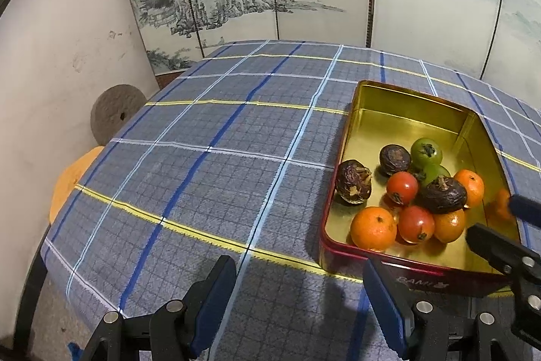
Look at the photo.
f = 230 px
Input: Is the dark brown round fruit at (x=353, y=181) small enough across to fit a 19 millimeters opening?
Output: no
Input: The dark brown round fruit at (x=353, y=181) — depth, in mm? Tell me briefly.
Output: 194 millimeters, roughly.
